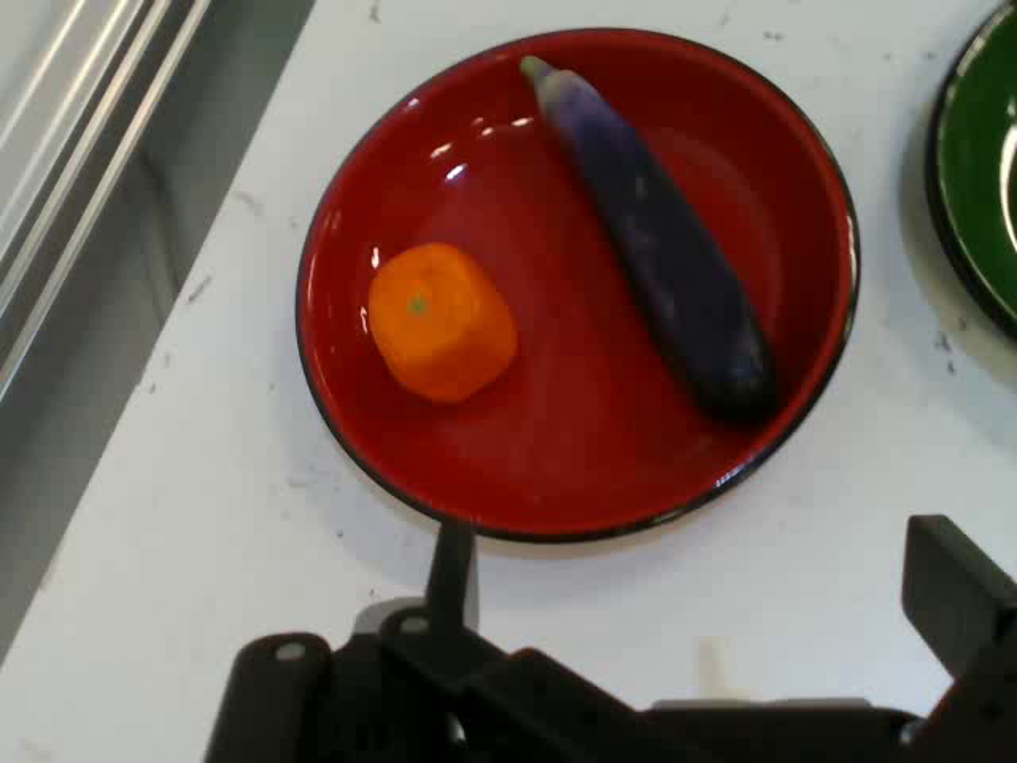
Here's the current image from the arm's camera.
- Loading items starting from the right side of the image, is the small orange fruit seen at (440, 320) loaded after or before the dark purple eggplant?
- After.
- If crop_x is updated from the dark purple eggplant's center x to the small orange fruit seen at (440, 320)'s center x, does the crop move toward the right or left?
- Left.
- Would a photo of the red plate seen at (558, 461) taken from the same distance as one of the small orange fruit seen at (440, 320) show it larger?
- Yes.
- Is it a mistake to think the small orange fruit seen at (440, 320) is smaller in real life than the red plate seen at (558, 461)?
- No.
